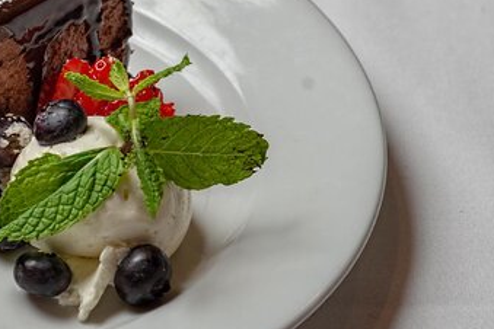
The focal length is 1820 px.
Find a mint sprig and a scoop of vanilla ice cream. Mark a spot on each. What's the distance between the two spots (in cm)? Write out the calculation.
Mint sprig: at (144, 153), depth ≈ 54.7 cm
Scoop of vanilla ice cream: at (108, 222), depth ≈ 54.8 cm
Difference in the image plane ≈ 2.3 cm
Depth difference = 54.8 - 54.7 = 0.1 cm
Total distance = sqrt(difference in the image plane^2 + depth difference^2) = sqrt(2.3^2 + 0.1^2) = 2.3 cm
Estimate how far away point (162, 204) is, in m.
0.550
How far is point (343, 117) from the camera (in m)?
0.586
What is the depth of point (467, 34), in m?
0.665
